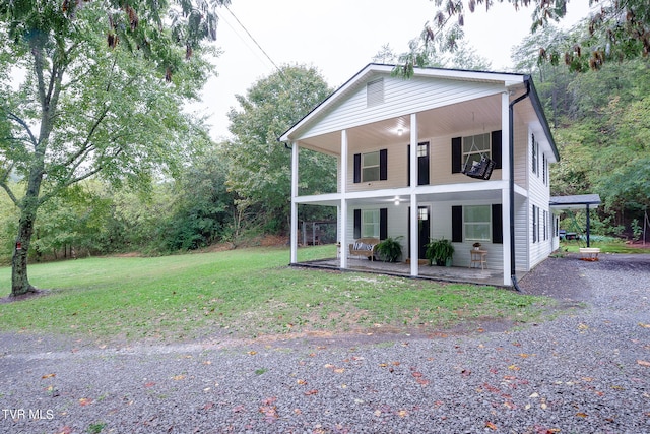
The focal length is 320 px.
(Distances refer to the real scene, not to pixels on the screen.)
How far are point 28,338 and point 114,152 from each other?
249 inches

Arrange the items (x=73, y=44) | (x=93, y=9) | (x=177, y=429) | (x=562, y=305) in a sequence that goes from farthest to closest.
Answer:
(x=73, y=44)
(x=93, y=9)
(x=562, y=305)
(x=177, y=429)

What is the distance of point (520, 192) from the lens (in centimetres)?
808

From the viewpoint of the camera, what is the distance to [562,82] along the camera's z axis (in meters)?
29.3

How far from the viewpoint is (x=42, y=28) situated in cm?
348

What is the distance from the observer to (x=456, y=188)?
26.0 ft

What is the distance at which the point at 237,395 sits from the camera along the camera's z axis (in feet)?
9.42

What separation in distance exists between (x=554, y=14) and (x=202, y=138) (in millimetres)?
11687

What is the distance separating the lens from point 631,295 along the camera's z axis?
6.54 meters

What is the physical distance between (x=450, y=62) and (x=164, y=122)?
25128mm

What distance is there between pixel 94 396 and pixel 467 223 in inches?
401

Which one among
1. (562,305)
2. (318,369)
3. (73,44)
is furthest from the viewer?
(73,44)

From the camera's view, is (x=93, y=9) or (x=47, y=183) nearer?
(x=93, y=9)

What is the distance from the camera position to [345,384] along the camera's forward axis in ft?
9.86

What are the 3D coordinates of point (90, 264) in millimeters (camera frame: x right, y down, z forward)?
(-14407, 2938, 19781)

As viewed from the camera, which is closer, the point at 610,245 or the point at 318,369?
the point at 318,369

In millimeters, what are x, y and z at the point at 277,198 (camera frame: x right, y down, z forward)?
(-2991, -1158, 20359)

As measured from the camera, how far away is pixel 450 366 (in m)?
3.35

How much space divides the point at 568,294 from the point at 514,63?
1236 inches

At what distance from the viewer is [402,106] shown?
8984 mm

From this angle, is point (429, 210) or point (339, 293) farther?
point (429, 210)

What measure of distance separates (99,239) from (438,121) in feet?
90.7

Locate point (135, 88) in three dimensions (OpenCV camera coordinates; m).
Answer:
(-5.78, -3.91, 9.81)
